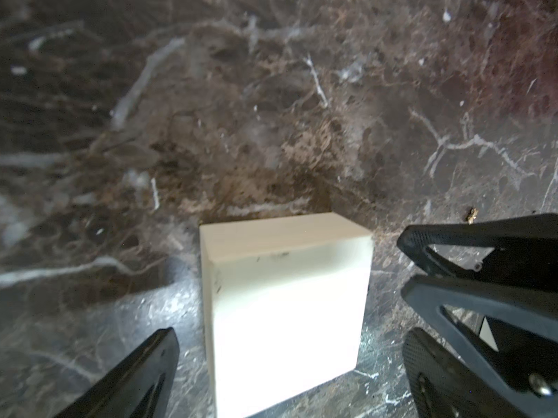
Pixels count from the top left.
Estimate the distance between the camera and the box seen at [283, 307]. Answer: approx. 102 mm
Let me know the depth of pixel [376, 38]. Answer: approx. 129 mm
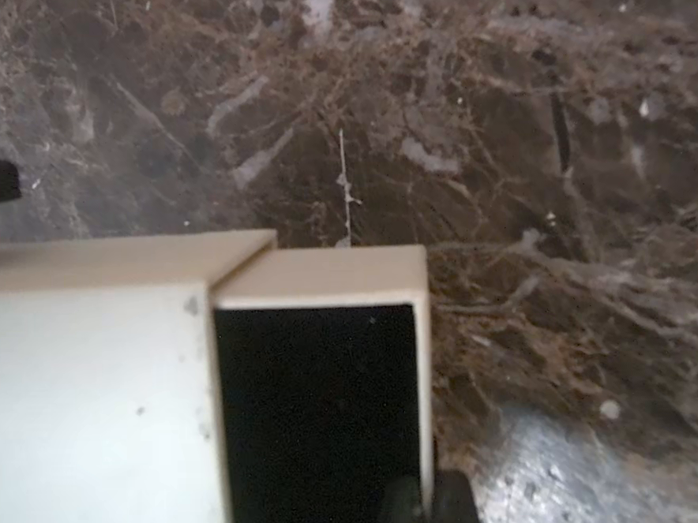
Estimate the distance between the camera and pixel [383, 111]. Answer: approx. 131 mm
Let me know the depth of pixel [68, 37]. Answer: approx. 177 mm
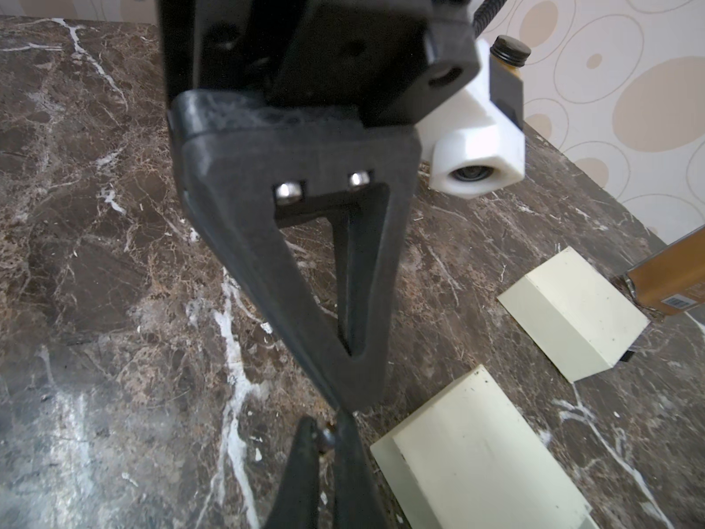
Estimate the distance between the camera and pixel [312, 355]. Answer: approx. 82 mm
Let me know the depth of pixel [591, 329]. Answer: approx. 241 mm
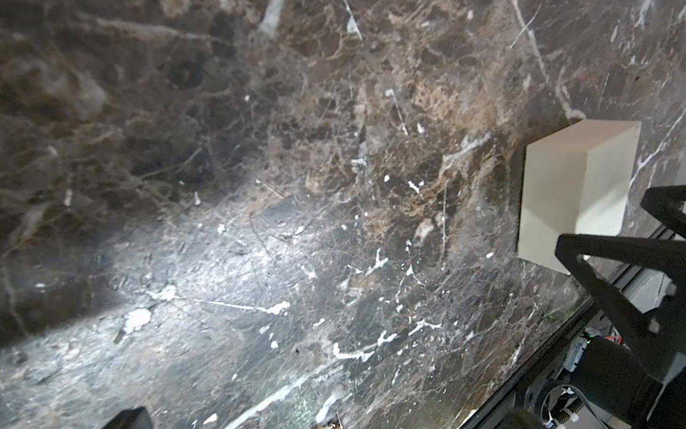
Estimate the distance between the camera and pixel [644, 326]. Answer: approx. 192 mm
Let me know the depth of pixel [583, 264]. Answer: approx. 221 mm
